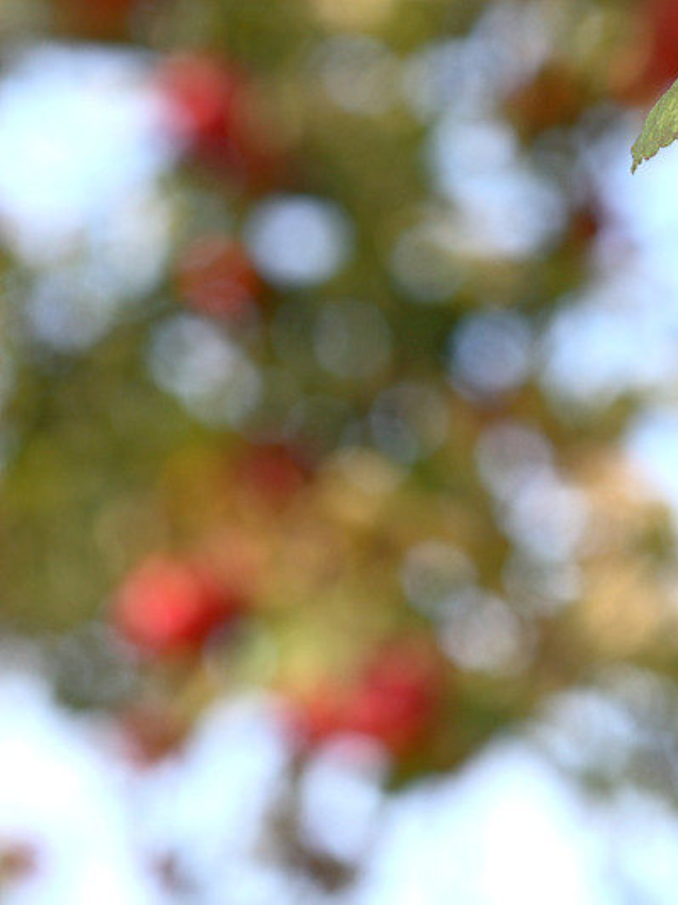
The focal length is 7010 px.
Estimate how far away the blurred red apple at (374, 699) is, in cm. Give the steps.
Opposite edges: (290, 702), (440, 701)
True size ≈ 6.8 cm
Size in pixels = sqrt((440 - 290)^2 + (702 - 701)^2) = 150 px
Depth = focal length * true size / size in pixels = 7010 * 6.8 / 150 = 317.8 cm
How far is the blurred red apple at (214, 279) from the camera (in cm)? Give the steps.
Opposite edges: (176, 279), (262, 279)
True size ≈ 4.2 cm
Size in pixels = 262 - 176 = 86 px
Depth = focal length * true size / size in pixels = 7010 * 4.2 / 86 = 342.3 cm
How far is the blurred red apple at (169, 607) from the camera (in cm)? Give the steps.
Opposite edges: (134, 646), (215, 569)
True size ≈ 5.4 cm
Size in pixels = sqrt((215 - 134)^2 + (646 - 569)^2) = 112 px
Depth = focal length * true size / size in pixels = 7010 * 5.4 / 112 = 338.0 cm
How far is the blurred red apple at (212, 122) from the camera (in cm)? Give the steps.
Opposite edges: (185, 54), (252, 190)
True size ≈ 7.2 cm
Size in pixels = sqrt((252 - 185)^2 + (190 - 54)^2) = 152 px
Depth = focal length * true size / size in pixels = 7010 * 7.2 / 152 = 332.1 cm
